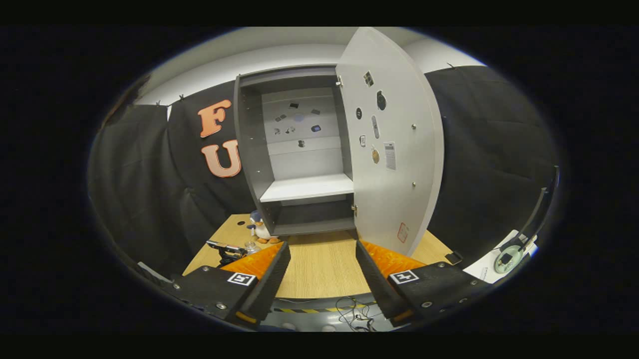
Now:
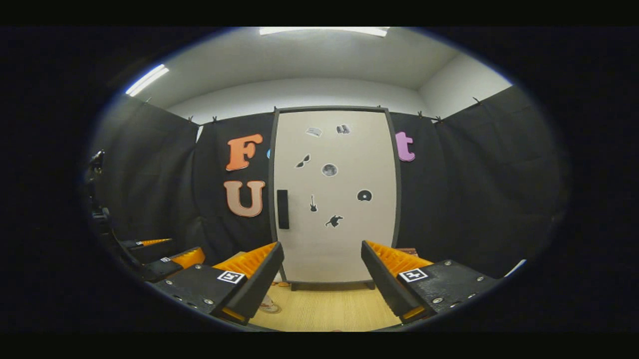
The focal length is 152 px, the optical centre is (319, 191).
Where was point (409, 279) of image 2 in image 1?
on the gripper
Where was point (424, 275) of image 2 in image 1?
on the gripper
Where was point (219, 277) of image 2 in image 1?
on the gripper
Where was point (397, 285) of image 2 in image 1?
on the gripper
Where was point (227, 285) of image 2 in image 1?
on the gripper
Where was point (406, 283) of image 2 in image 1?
on the gripper
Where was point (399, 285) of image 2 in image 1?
on the gripper
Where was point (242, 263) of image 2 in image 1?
on the gripper
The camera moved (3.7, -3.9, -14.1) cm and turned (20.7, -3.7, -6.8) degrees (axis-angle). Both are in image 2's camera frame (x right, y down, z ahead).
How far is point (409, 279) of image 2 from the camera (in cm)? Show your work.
In image 1: it moves with the camera, so can't triangulate
Depth ≈ 5.8 cm
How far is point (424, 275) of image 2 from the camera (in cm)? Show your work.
In image 1: it moves with the camera, so can't triangulate
Depth ≈ 5.7 cm
